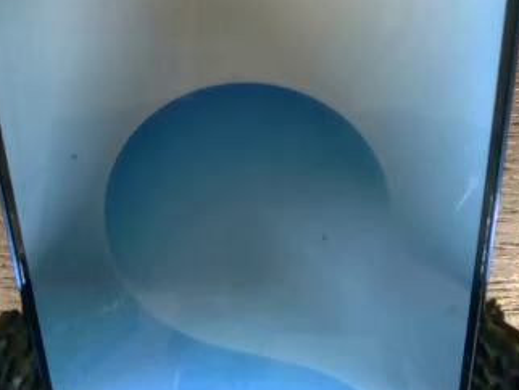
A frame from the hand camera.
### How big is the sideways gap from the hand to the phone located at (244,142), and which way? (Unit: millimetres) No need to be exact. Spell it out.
one millimetre to the left

